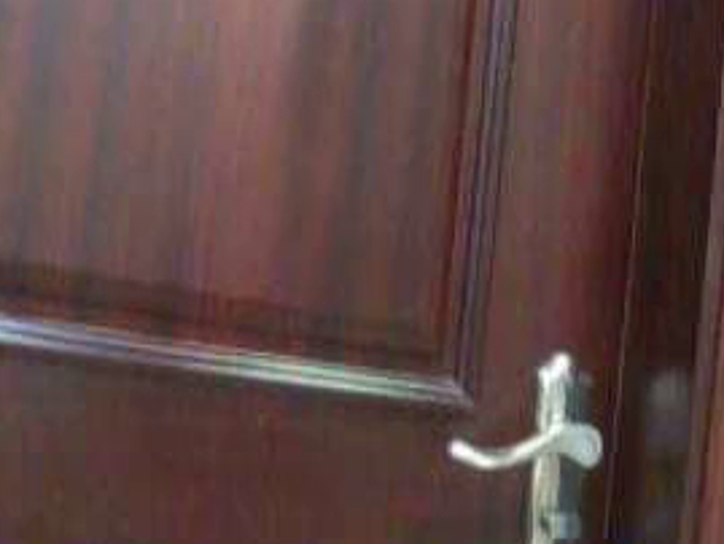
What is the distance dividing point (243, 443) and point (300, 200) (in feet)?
0.421

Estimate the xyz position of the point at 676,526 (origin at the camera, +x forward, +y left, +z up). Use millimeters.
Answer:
(560, -198, -120)

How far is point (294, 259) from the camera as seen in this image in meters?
0.599

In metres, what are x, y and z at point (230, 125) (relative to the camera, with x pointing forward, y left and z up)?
(0.591, 0.088, 0.074)

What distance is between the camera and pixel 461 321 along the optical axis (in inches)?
24.46

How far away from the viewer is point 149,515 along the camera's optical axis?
1.871 feet

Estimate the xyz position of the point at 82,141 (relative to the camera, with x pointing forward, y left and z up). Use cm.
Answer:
(56.8, 18.2, 6.4)

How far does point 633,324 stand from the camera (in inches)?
24.55

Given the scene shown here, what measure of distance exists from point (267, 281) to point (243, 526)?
125 millimetres

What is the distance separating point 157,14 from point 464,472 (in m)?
0.313

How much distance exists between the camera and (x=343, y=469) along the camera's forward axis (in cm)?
60.1

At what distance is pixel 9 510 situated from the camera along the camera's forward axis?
55.0 centimetres

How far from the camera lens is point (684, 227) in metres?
0.590

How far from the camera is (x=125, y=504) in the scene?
567mm

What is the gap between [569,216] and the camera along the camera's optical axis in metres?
0.640

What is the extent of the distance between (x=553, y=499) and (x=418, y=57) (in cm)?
24.8

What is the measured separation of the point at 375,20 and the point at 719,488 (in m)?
0.317

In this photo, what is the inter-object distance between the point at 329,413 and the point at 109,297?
158 mm
